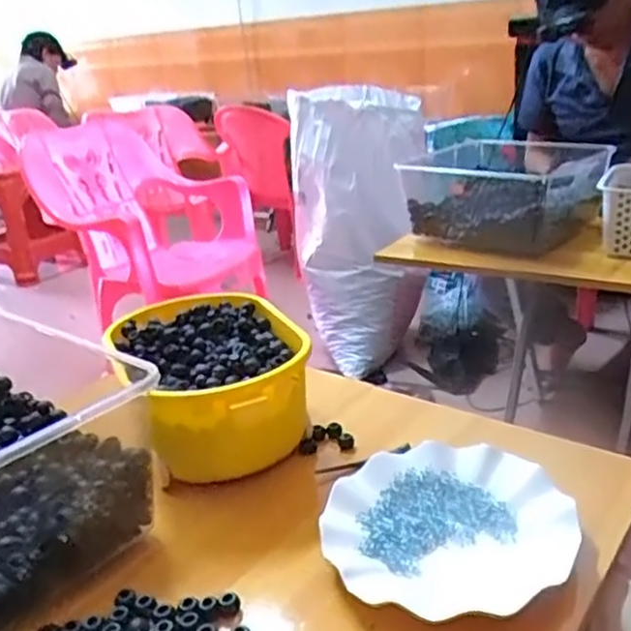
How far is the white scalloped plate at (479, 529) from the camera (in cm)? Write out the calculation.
Edges: (319, 531), (582, 531)
Physical size ≈ 19.6 cm
Apparent size = 582 - 319 = 263 px
Focal length ≈ 680 px
Distance from the camera = focal length × physical size / apparent size = 680 × 19.6 / 263 = 50.7 cm
